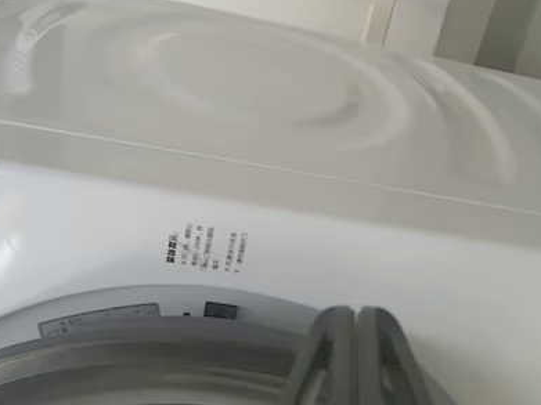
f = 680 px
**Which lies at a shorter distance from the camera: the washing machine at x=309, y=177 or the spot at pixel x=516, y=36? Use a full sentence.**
Of the two, the washing machine at x=309, y=177 and the spot at pixel x=516, y=36, the one nearest the camera is the washing machine at x=309, y=177.

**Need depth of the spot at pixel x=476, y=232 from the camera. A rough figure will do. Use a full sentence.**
The camera sees the spot at pixel x=476, y=232 at a depth of 0.39 meters.

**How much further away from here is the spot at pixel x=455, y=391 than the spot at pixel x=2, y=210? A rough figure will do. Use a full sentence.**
The depth of the spot at pixel x=455, y=391 minus the depth of the spot at pixel x=2, y=210 comes out to 0.06 meters.

